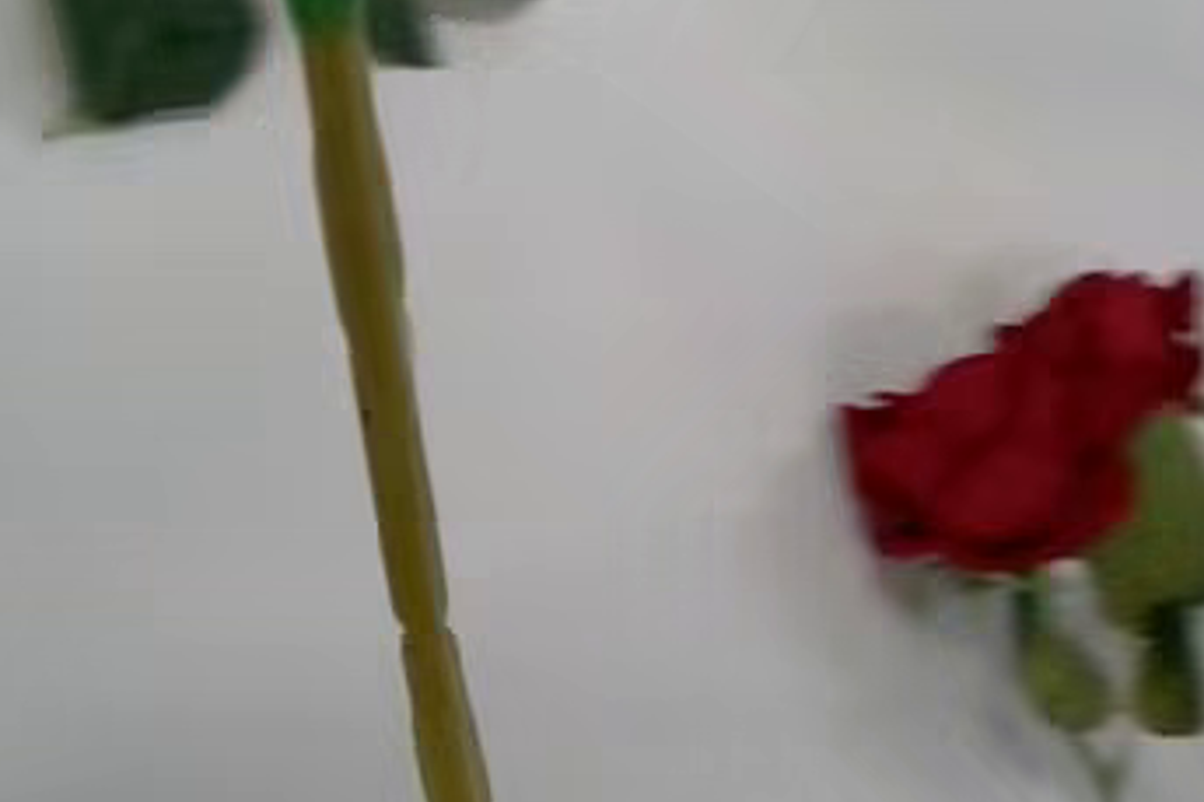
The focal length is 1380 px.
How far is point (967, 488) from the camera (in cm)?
42.6
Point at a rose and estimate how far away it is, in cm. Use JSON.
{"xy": [1034, 450], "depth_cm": 42.9}
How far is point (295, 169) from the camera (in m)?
0.433
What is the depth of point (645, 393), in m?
0.452
